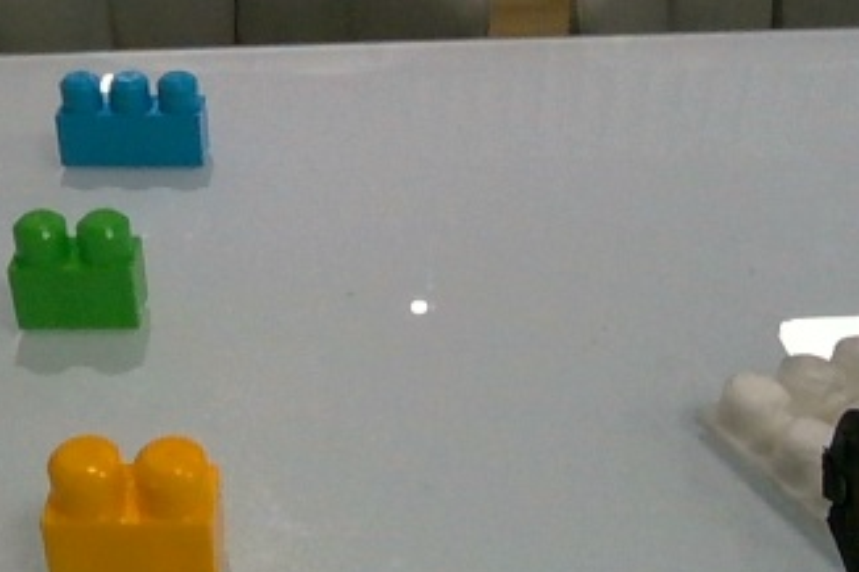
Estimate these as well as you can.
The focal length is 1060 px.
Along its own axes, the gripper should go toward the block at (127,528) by 6.3 centimeters left and 22.8 centimeters down.
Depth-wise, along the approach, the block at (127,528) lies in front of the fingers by 19.8 centimeters.
